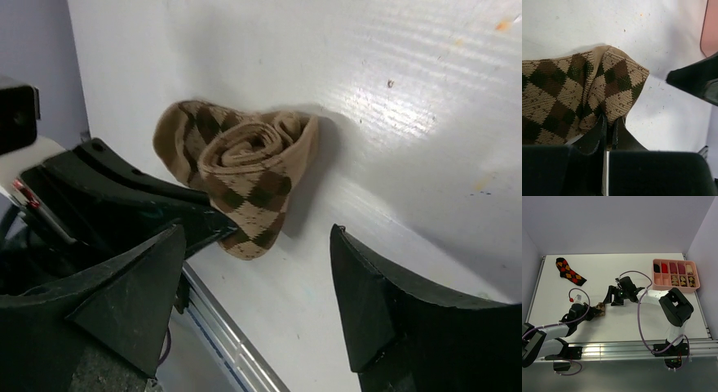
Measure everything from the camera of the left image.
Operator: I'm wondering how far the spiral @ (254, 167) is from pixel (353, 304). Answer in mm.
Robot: 85 millimetres.
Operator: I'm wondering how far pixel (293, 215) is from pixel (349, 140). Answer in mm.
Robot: 71 millimetres.
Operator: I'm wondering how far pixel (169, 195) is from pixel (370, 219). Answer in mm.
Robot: 127 millimetres.
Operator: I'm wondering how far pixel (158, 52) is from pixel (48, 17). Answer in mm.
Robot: 317 millimetres.
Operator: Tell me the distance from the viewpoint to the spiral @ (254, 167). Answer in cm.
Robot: 16.4 centimetres.
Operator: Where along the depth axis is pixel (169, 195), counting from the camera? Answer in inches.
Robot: 8.3 inches.
